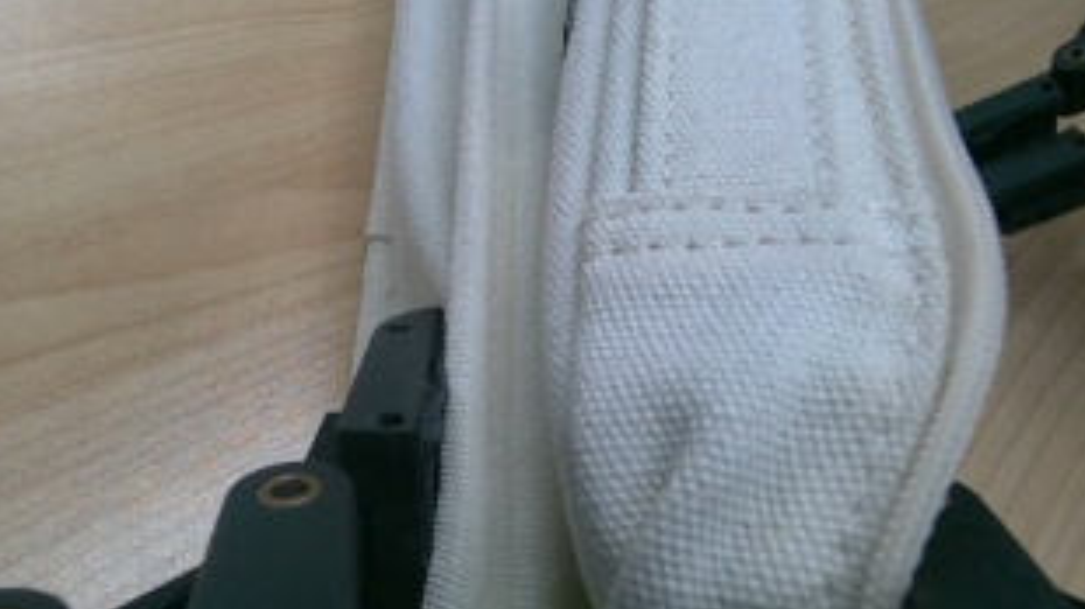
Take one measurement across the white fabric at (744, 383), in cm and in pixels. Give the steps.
Actual size ≈ 6.0 cm
Endpoints: (449, 383), (985, 383)
Apparent size = 985 - 449 = 536 px
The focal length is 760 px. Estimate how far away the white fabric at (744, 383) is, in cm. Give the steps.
Distance = focal length · actual size / apparent size = 760 · 6.0 / 536 = 8.5 cm
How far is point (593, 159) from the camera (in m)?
0.089
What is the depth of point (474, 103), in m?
0.124
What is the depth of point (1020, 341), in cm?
20.7
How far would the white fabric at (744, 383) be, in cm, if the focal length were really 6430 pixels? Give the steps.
Distance = focal length · actual size / apparent size = 6430 · 6.0 / 536 = 72.0 cm
